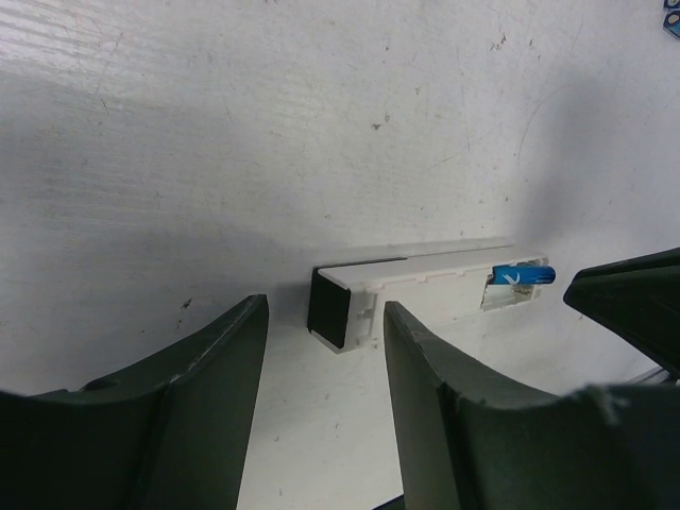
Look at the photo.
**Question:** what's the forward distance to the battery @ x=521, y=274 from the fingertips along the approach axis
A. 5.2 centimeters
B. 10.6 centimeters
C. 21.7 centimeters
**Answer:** A

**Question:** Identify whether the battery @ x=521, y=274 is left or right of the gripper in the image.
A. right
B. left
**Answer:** A

